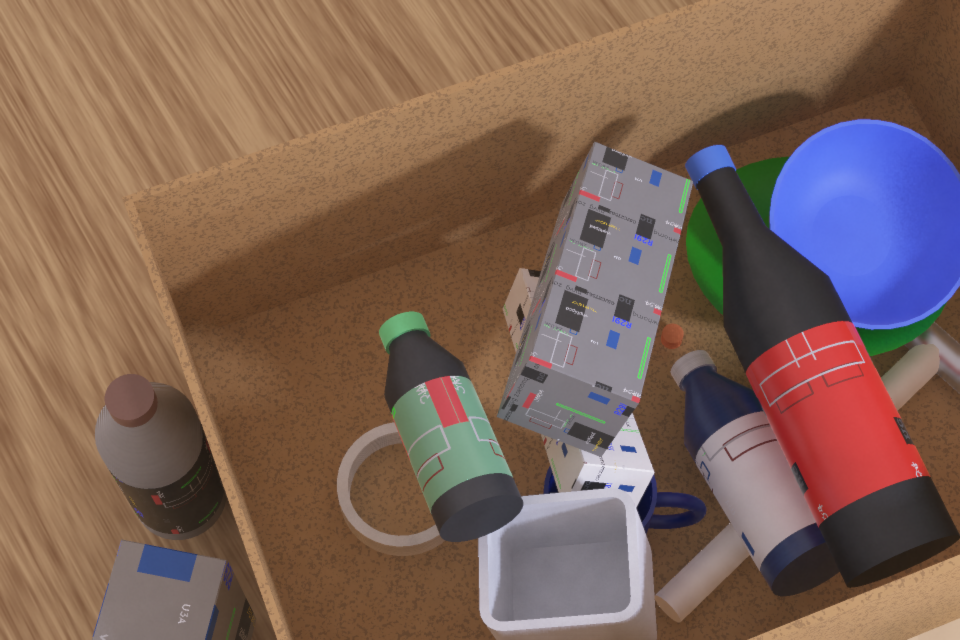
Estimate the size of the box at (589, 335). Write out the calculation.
Actual span ≈ 19.5 cm
Edge pixels: (558, 440), (643, 161)
Apparent span = √((643 − 558)² + (440 − 161)²) = 292 px
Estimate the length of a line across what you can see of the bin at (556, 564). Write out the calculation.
Actual span ≈ 10.7 cm
Edge pixels: (479, 566), (651, 563)
Apparent span = √((651 − 479)² + (566 − 563)²) = 172 px
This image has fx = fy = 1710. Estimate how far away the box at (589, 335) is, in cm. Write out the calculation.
Distance = focal length × actual span / apparent span = 1710 × 19.5 / 292 = 114.2 cm
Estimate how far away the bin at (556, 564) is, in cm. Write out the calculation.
Distance = focal length × actual span / apparent span = 1710 × 10.7 / 172 = 106.4 cm
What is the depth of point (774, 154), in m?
1.32
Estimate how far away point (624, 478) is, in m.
1.06
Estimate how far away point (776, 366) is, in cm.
108.0
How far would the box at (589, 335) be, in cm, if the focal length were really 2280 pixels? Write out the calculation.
Distance = focal length × actual span / apparent span = 2280 × 19.5 / 292 = 152.3 cm
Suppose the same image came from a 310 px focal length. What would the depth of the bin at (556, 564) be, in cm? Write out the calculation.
Distance = focal length × actual span / apparent span = 310 × 10.7 / 172 = 19.3 cm
